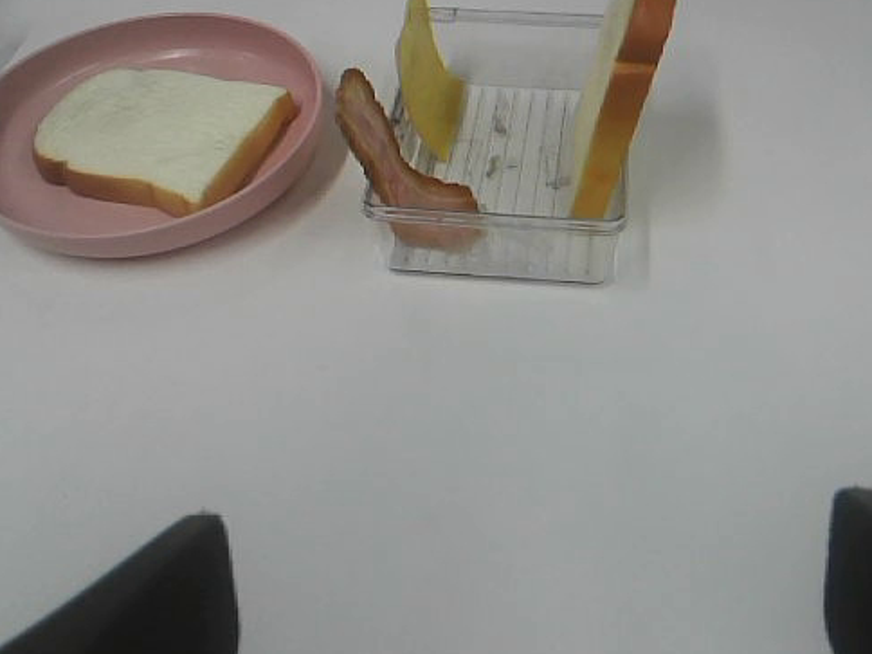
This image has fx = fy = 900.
How much farther forward along the gripper's axis is the bacon strip @ (406,190) than the fingertips?
a: 9.1 inches
b: 21.4 inches
c: 14.0 inches
d: 32.9 inches
c
Exercise: find the lateral displacement from the fingertips to the bacon strip @ (406,190).
a: 1.9 inches left
b: 1.9 inches right
a
